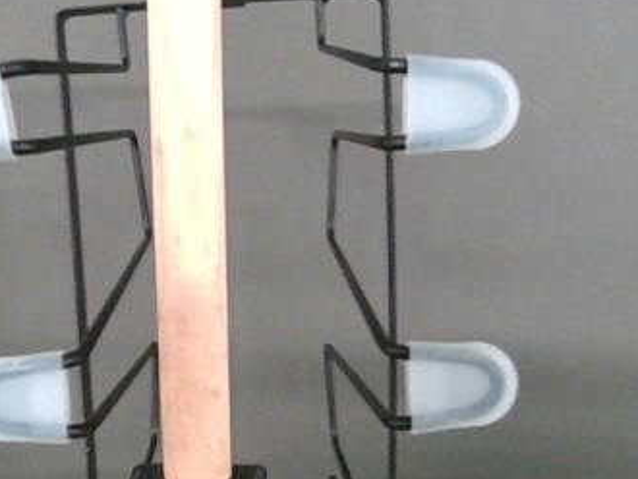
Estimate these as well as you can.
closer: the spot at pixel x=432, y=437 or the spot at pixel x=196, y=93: spot at pixel x=196, y=93
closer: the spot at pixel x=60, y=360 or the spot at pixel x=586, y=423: spot at pixel x=60, y=360
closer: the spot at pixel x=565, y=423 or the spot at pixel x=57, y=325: spot at pixel x=57, y=325
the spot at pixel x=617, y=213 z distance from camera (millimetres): 511
